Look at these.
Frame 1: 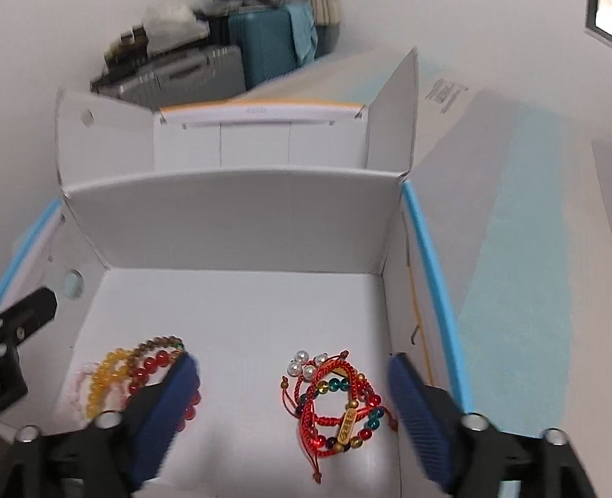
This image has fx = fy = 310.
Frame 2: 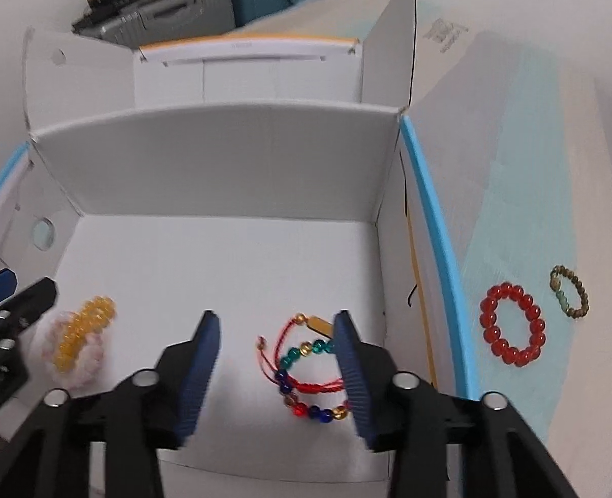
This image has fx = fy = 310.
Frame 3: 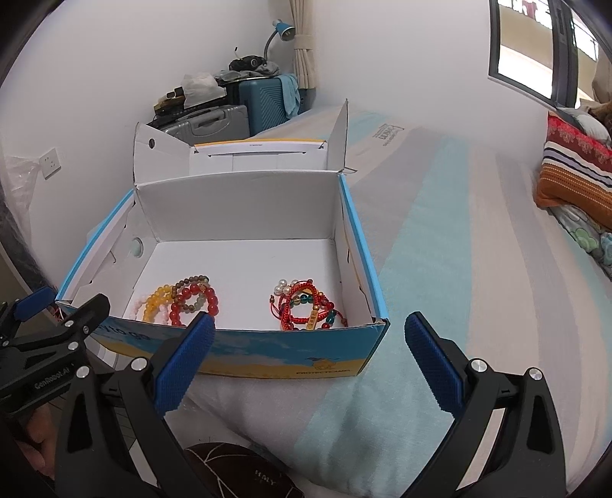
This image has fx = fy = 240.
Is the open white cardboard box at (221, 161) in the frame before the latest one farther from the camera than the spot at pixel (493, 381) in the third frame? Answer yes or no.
yes
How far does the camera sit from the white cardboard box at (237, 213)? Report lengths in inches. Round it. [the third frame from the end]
11 inches
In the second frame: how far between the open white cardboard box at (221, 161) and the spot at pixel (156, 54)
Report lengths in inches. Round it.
12 inches
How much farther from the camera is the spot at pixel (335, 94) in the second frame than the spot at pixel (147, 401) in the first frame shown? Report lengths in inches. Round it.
13 inches
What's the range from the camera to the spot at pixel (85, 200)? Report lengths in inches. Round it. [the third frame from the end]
10 inches
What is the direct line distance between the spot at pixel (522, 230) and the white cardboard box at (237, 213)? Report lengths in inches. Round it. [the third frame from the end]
16 inches
